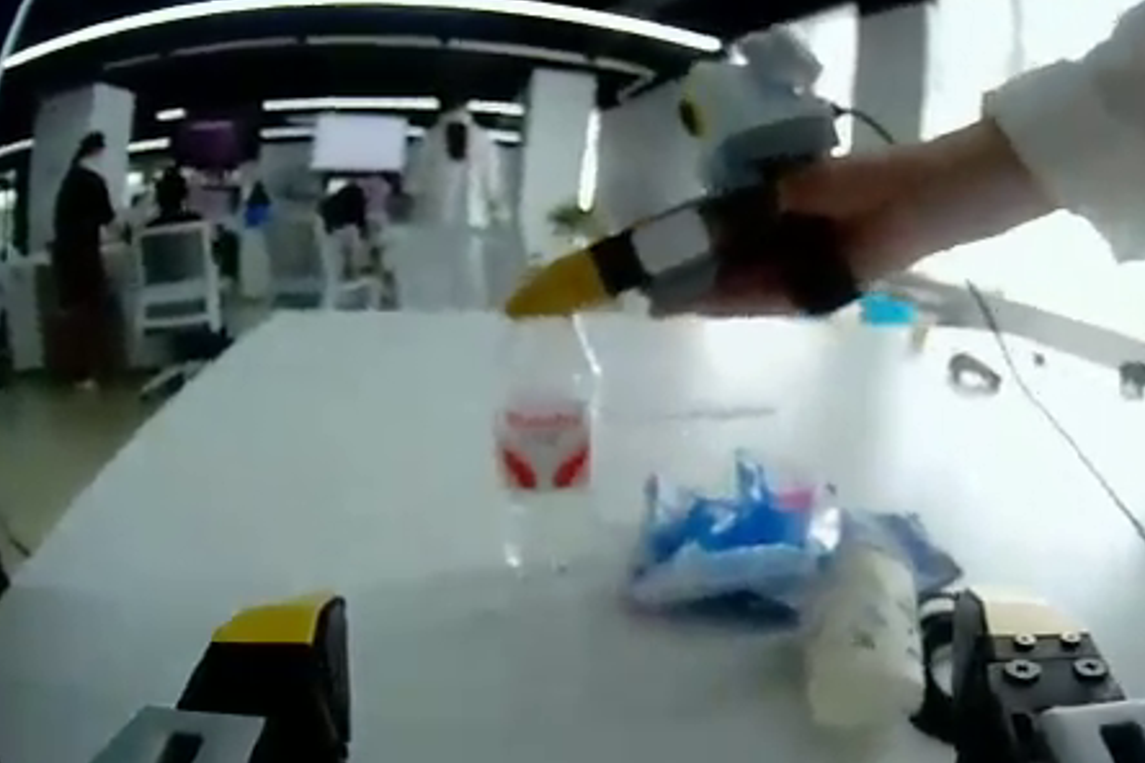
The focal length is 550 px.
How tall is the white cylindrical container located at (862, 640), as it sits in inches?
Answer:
3 inches.
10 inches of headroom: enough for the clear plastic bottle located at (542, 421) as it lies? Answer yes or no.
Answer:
Yes.
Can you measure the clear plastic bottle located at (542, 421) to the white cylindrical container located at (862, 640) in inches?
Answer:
7 inches.
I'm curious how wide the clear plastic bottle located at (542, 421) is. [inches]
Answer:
2 inches.
